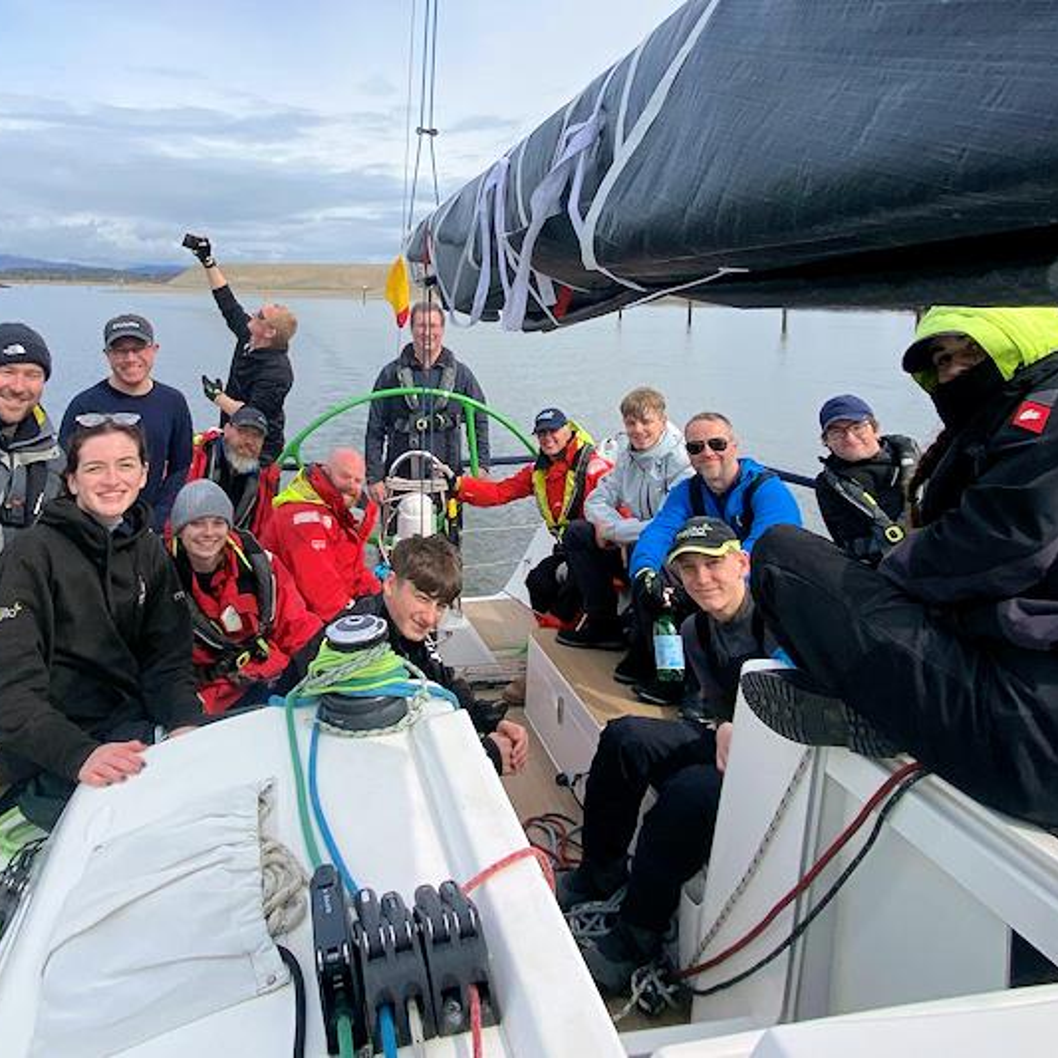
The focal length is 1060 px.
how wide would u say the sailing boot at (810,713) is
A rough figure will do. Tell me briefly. Looks like 0.1 metres.
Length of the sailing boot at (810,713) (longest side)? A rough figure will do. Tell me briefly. close to 0.3 metres
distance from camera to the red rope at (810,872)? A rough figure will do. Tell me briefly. It's roughly 1.8 metres from the lens.
